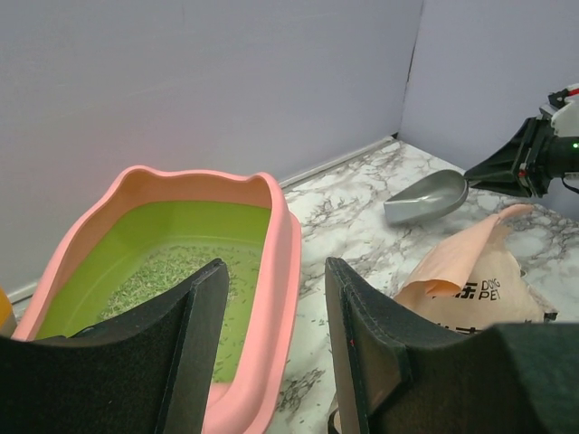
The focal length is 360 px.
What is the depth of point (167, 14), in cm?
45.7
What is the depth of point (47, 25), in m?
0.390
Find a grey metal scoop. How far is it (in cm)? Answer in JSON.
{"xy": [439, 193], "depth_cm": 60.5}
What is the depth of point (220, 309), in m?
0.133
